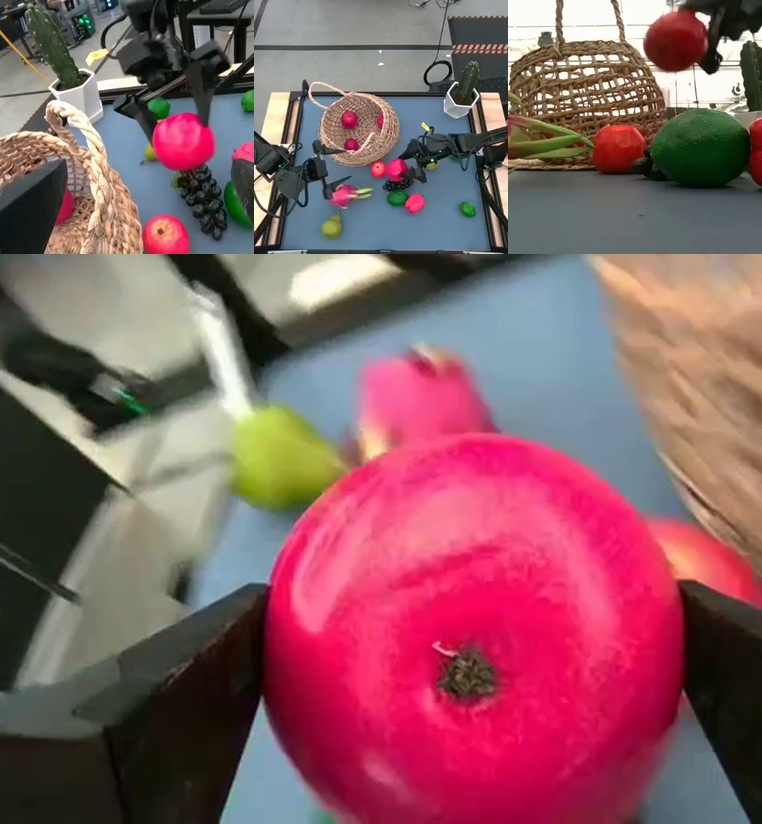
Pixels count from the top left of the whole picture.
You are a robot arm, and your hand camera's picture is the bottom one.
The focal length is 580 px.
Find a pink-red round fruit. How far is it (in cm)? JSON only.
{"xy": [473, 626], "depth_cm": 8.3}
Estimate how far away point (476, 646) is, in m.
0.083
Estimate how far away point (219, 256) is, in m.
0.543
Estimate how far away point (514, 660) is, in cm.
8.3
